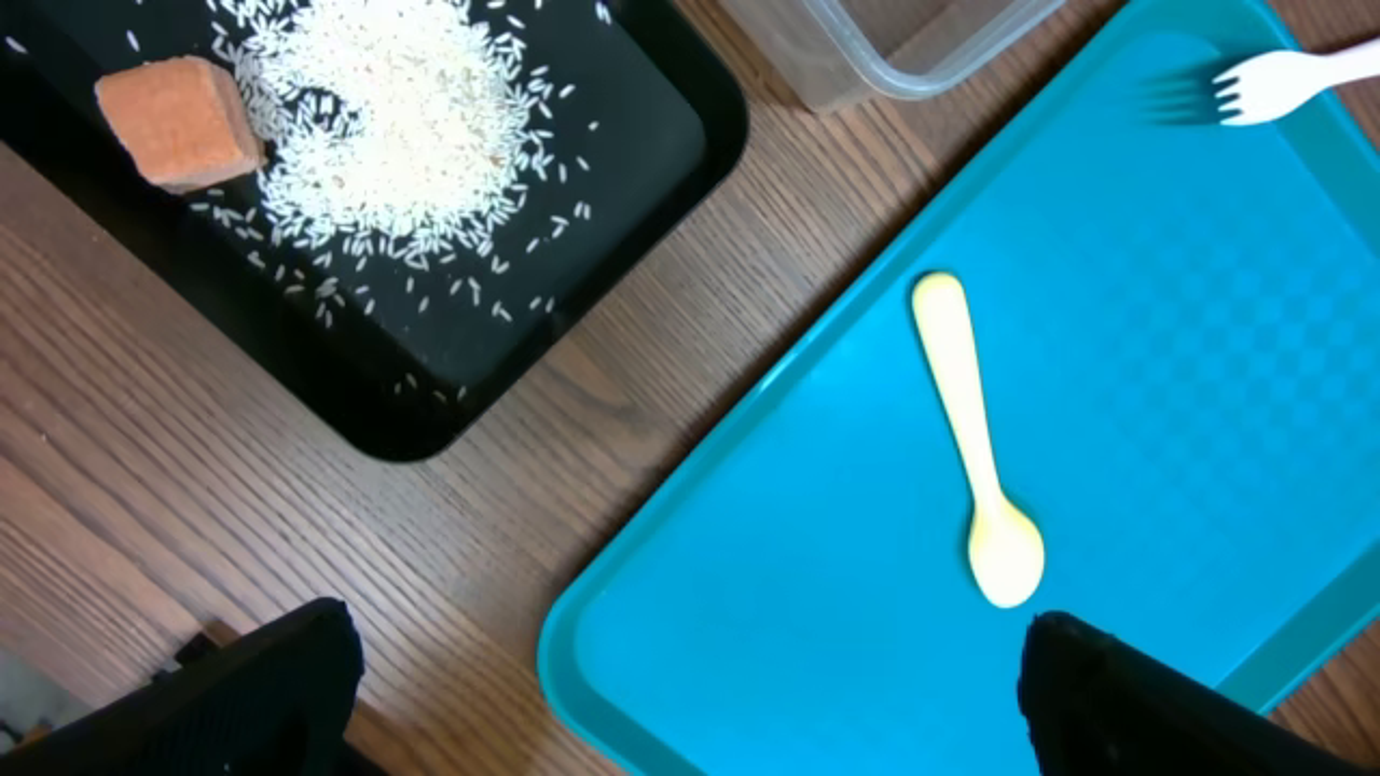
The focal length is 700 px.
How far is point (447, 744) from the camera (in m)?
0.319
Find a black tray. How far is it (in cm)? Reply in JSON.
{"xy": [658, 93], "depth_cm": 27.1}
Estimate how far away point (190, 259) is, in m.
0.258
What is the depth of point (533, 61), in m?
0.263
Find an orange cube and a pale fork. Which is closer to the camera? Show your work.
Orange cube: pixel (169, 100), depth ≈ 23.3 cm
Pale fork: pixel (1277, 78), depth ≈ 27.1 cm
Comparison: 23.3 < 27.1
Closer: orange cube
